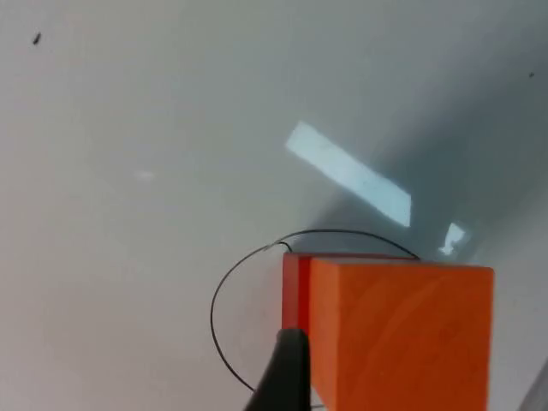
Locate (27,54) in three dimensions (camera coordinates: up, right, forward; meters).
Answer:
(0.074, -0.115, 0.245)

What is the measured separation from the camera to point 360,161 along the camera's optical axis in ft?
0.838

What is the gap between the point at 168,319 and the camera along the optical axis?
251 millimetres

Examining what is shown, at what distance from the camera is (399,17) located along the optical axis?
25.6 cm

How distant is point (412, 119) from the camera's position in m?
0.258

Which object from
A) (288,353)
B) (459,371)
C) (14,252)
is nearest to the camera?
(288,353)

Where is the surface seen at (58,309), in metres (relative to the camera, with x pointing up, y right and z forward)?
(-0.044, -0.102, 0.248)

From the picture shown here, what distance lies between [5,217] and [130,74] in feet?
0.291

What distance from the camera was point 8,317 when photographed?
24.7cm

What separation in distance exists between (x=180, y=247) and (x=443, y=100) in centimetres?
14.7

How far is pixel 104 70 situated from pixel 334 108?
0.360 ft

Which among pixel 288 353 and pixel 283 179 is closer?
pixel 288 353

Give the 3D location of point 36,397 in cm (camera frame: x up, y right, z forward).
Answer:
(-8.6, -11.3, 24.8)

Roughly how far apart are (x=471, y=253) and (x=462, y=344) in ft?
0.369

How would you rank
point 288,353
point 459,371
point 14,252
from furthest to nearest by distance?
point 14,252, point 459,371, point 288,353

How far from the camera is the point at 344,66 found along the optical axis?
0.254 meters

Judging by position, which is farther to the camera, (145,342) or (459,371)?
(145,342)

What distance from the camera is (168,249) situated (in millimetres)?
250

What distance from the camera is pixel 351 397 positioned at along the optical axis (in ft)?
0.517

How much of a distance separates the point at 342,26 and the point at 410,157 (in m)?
0.071

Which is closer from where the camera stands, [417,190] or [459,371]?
[459,371]

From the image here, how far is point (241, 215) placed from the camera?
0.252 m

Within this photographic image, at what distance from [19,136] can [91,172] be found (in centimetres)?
3.6
